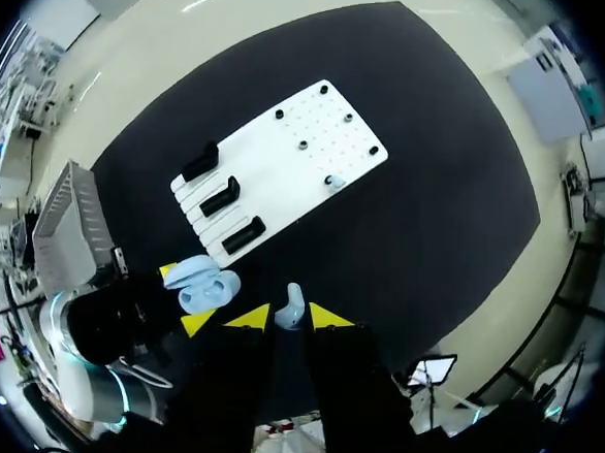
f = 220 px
Prompt: Give me the depth of the spot at (309, 184).
Response: It's roughly 29.3 centimeters from the lens.

Prompt: Please report the distance between the lens and the spot at (308, 204).
Response: The depth is 29.3 centimeters.

Prompt: Of the spot at (218, 95) and the spot at (217, 282), which has the smaller depth?
Response: The spot at (217, 282).

Prompt: How far does the spot at (425, 217) lie from the point of view of this shot?
Response: 29.8 centimeters, roughly.

Prompt: Find the real distance, not the image one, between the spot at (218, 95) and the spot at (172, 137).
Response: I'd say 10.4 centimeters.

Prompt: The spot at (264, 154) is how far from the camera?
Response: The camera is 29.2 centimeters from the spot at (264, 154).

